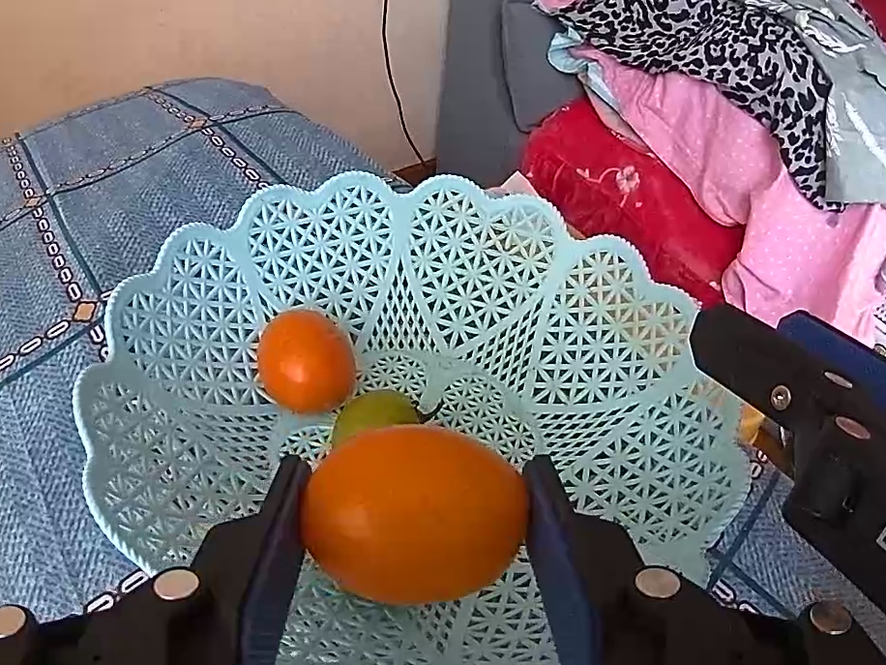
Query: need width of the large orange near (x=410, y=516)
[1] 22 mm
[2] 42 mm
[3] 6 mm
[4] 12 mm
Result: [2] 42 mm
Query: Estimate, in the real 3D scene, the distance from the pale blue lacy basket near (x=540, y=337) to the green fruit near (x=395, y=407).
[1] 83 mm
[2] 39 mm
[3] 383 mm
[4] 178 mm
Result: [1] 83 mm
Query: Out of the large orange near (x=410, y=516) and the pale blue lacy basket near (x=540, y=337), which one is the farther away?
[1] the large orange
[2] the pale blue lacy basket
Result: [2] the pale blue lacy basket
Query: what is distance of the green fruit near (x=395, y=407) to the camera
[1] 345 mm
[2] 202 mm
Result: [2] 202 mm
